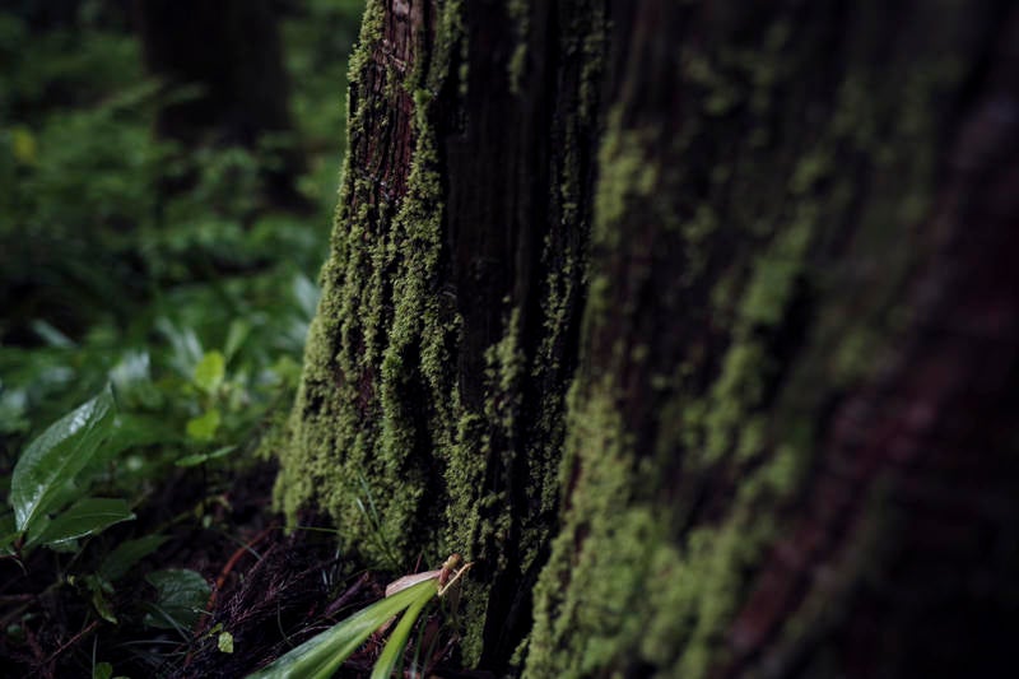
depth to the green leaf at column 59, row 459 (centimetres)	60
